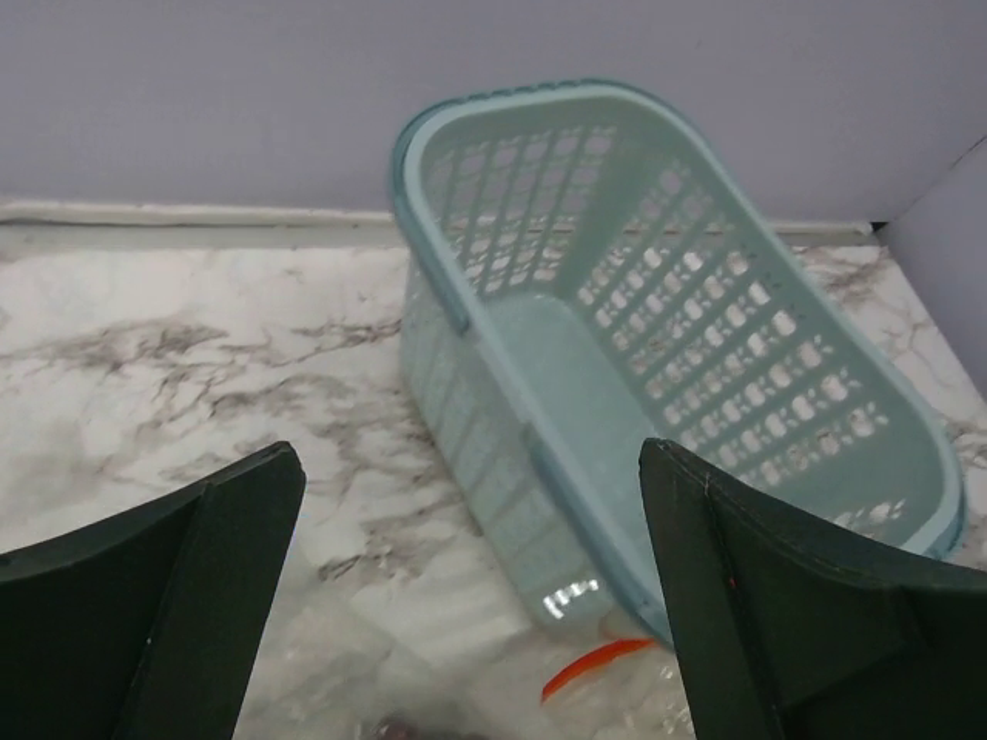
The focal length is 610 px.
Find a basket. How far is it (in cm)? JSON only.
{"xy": [605, 299], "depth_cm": 45.7}
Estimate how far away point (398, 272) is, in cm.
46.1
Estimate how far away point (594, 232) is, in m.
0.427
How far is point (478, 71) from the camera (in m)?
0.399
